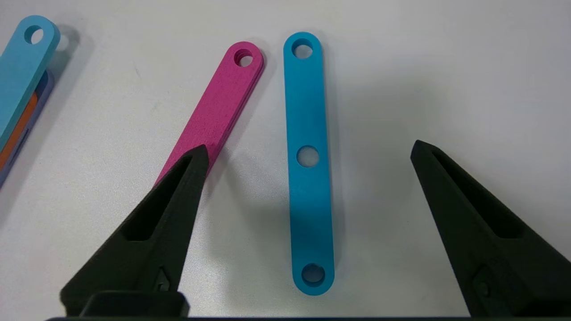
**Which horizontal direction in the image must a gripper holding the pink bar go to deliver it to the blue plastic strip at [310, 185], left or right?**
Right

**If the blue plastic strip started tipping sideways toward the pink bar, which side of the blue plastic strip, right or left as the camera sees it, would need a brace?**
Left

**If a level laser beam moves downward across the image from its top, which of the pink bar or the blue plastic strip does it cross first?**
The pink bar

